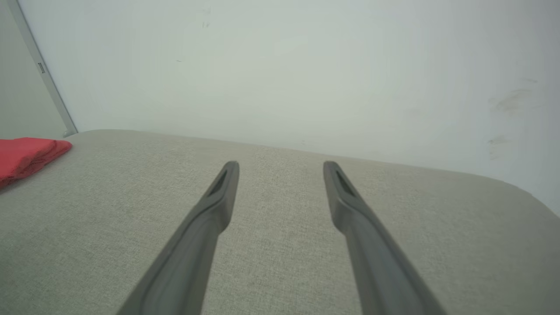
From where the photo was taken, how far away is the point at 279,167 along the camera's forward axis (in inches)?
15.90

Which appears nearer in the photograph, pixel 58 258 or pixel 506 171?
pixel 58 258

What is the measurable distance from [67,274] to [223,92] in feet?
1.696

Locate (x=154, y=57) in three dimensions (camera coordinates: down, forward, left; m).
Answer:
(-0.293, 0.628, 0.370)

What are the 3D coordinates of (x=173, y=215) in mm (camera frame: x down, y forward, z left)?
(84, 296, 146)

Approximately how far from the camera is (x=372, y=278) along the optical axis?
2.38 inches

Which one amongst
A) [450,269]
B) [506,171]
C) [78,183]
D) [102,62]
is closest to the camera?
[450,269]

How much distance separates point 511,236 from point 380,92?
1.214 feet

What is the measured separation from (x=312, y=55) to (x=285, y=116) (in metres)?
0.174

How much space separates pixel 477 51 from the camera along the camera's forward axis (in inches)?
16.99

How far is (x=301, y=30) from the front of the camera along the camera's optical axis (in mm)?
500

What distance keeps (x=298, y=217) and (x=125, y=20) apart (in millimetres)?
730

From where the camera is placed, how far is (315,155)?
0.471 m

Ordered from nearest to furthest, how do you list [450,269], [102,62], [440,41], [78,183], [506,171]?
[450,269]
[78,183]
[440,41]
[506,171]
[102,62]

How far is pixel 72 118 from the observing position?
0.856 metres

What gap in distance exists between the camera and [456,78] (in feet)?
1.526

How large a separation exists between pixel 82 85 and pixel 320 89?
850mm

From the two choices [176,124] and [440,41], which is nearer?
[440,41]

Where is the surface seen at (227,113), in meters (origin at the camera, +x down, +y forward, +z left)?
(-0.128, 0.656, 0.155)

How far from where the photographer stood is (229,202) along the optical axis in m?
0.089

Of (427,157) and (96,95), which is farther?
(96,95)

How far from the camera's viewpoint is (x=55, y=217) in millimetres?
292

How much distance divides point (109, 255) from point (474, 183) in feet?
1.925
